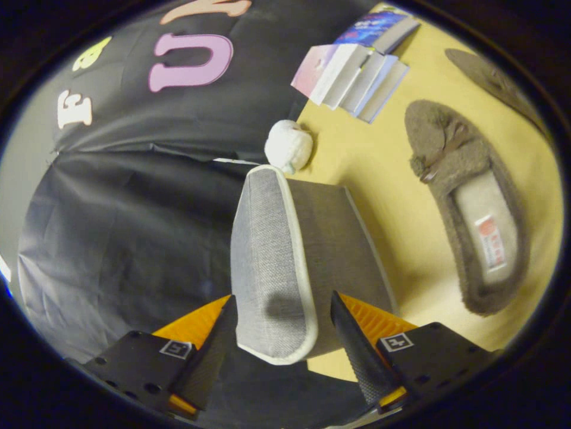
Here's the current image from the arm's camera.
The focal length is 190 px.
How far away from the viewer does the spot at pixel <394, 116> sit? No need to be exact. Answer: About 24 cm
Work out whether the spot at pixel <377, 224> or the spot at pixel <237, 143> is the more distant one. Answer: The spot at pixel <237, 143>
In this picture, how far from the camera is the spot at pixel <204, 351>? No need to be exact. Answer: About 6 cm
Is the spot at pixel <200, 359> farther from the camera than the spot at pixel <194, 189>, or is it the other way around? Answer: The spot at pixel <194, 189>
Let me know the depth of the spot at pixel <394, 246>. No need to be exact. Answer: About 24 cm
